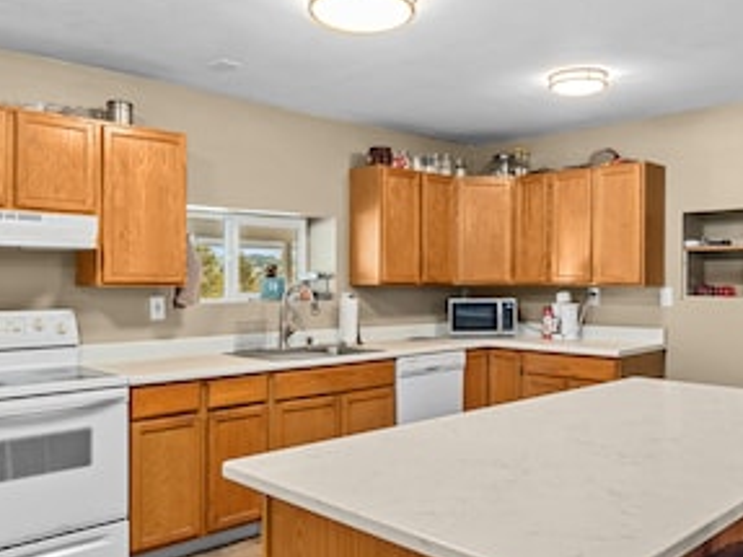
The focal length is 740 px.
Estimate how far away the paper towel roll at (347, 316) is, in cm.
496.1
